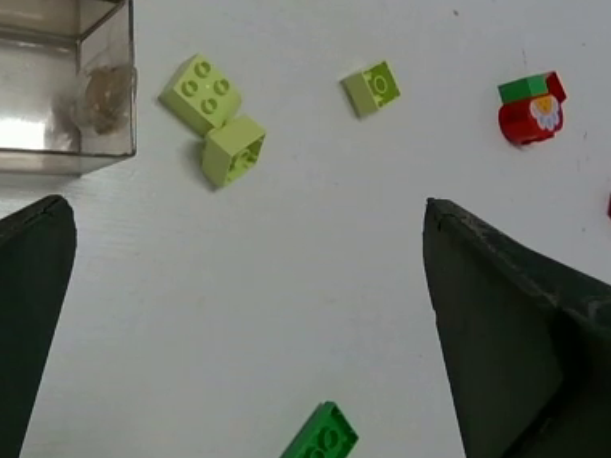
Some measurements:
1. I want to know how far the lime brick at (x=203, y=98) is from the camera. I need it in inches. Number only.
15.0
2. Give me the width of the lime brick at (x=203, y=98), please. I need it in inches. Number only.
1.6
